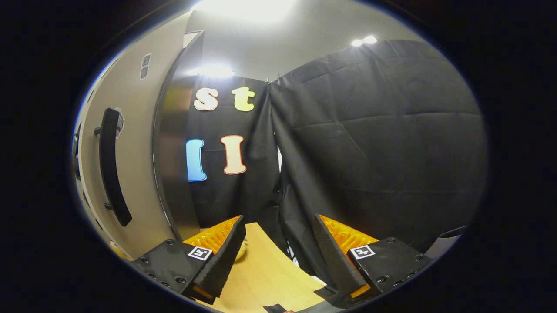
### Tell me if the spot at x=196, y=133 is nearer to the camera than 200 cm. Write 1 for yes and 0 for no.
1

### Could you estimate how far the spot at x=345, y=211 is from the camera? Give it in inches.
23.2

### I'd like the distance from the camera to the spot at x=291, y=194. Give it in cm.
96.8

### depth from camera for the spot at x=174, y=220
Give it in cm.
26.1

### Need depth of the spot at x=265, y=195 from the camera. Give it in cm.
102.4

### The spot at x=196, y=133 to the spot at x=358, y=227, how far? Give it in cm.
113.5

